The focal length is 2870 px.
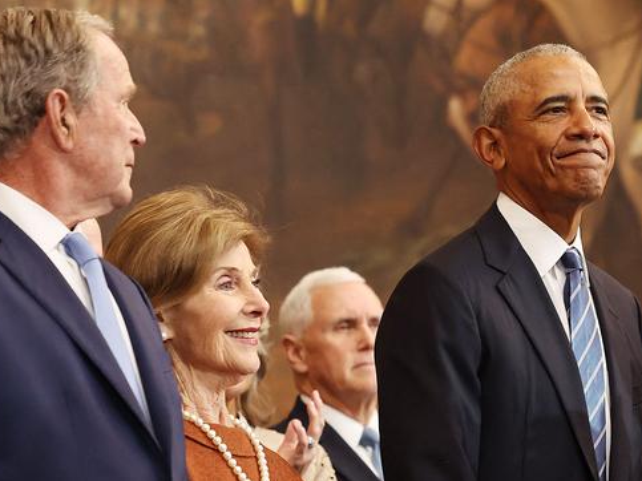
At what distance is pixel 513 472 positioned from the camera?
7.39 meters

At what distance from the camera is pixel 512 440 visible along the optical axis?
7423 mm

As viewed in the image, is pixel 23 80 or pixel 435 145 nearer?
pixel 23 80

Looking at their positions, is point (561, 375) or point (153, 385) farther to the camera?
point (561, 375)

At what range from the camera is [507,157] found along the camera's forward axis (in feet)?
26.7

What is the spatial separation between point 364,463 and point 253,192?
322 inches

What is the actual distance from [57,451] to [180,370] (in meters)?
2.36

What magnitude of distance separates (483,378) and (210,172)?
1186 cm

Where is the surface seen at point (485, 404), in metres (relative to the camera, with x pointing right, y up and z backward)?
(0.43, -0.43, -7.48)

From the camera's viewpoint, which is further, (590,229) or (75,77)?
(590,229)

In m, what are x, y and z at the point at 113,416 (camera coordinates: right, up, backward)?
(-0.43, -0.37, -5.96)

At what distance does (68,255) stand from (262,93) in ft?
44.4

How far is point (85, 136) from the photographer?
6.36 metres

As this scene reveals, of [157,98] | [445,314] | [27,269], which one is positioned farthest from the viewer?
[157,98]

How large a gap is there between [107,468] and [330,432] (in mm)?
6125

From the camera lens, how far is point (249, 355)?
814 cm

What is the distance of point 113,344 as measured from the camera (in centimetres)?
624

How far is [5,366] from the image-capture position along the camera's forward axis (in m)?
5.78

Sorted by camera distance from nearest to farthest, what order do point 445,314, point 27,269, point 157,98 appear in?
1. point 27,269
2. point 445,314
3. point 157,98

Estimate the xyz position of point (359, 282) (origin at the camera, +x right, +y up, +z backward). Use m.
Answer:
(0.19, -0.20, -13.79)

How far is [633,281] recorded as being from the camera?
2127 centimetres

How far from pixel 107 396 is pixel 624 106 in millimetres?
15781

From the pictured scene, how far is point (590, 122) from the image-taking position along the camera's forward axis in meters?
7.99
